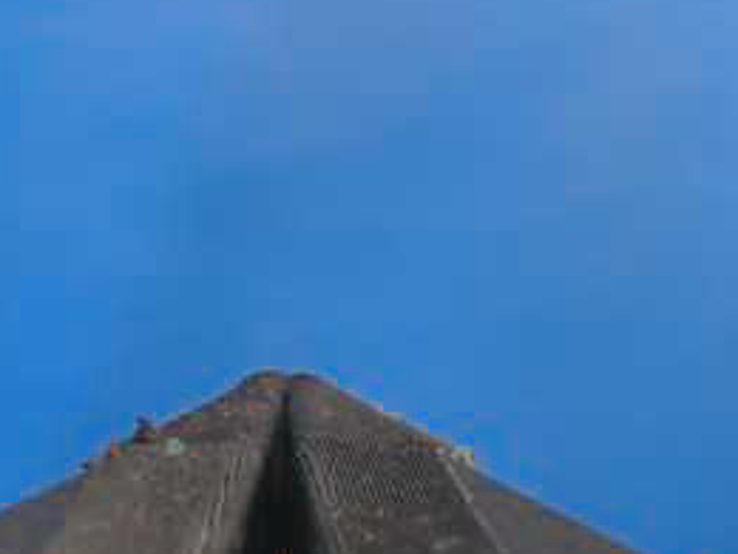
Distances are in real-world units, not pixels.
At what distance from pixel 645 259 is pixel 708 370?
2.2 cm

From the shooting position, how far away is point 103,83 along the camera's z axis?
0.295 metres

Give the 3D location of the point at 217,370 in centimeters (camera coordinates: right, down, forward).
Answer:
(-2.2, 1.4, 26.1)

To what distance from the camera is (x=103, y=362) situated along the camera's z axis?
260mm

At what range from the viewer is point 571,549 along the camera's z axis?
9.7 centimetres

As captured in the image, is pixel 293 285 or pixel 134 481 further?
pixel 293 285

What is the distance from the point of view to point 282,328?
0.267m

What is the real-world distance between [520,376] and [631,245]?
0.103ft

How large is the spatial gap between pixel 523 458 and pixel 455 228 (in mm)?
43

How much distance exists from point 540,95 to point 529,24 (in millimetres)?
16

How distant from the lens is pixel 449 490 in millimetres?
112

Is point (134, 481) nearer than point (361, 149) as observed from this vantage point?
Yes

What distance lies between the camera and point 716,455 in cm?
25.8

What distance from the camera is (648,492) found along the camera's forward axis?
0.831ft

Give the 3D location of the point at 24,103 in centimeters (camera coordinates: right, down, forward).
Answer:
(-5.6, -2.8, 29.1)

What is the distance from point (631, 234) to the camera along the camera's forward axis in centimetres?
28.3

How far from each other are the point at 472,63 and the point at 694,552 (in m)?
0.096

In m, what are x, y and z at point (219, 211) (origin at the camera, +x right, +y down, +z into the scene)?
(-0.023, -0.010, 0.280)

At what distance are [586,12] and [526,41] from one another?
0.51 inches

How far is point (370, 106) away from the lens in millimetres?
296
